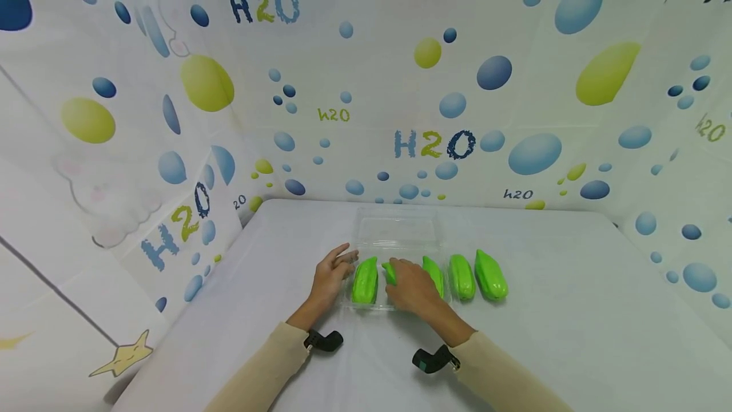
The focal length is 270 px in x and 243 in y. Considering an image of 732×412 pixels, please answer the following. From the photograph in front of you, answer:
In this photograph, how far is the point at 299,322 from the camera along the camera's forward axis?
18.33 inches

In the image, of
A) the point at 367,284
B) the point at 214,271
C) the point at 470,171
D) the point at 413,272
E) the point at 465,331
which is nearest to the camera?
the point at 465,331

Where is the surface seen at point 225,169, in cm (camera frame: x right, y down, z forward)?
(-38.1, -10.1, 70.1)

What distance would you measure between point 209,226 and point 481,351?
56.5 centimetres

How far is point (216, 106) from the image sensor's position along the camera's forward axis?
2.104 ft

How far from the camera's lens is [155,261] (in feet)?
1.44

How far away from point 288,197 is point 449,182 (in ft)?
1.61

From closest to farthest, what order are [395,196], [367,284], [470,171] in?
[367,284]
[470,171]
[395,196]

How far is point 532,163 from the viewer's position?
710mm

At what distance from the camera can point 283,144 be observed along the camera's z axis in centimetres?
71.5

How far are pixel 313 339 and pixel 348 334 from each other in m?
0.07

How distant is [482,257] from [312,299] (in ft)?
1.21

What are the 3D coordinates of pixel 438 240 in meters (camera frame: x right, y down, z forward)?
(0.165, 0.100, 0.704)

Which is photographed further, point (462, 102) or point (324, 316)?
point (462, 102)

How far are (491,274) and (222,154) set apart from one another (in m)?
0.70

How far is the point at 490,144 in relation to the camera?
67.9 cm

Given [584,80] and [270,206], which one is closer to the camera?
[584,80]

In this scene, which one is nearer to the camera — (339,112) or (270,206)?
(339,112)

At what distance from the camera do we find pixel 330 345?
469mm

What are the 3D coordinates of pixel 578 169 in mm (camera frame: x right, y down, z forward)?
(547, -106, 732)

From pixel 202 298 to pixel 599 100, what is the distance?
0.96m

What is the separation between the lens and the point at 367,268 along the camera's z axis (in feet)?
1.88

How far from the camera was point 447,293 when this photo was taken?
1.748 ft
